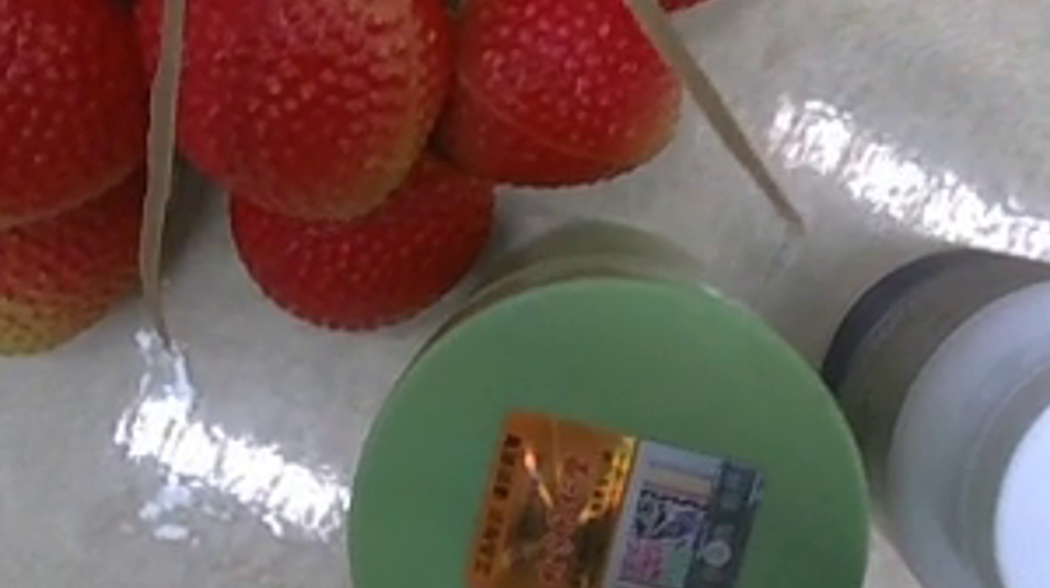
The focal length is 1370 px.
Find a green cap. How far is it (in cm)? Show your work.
Position in the image: (614, 519)
Opposite edges: (351, 528), (866, 528)
Apparent span = 866 - 351 = 515 px
Real span ~ 4.9 cm
Distance = focal length * real span / apparent span = 1370 * 4.9 / 515 = 13.0 cm
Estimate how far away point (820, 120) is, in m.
0.23
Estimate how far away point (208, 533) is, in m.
0.23
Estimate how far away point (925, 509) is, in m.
0.17
